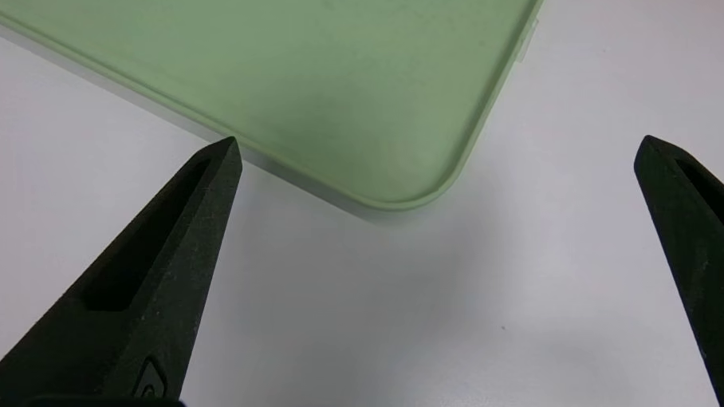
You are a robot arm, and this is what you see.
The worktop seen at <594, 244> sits 23.5 cm from the camera.
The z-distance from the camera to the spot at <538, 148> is 24.9 cm.
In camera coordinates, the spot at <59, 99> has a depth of 25.8 cm.
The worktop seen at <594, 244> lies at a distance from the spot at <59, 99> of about 26.6 cm.
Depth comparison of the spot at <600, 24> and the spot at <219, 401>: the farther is the spot at <600, 24>.
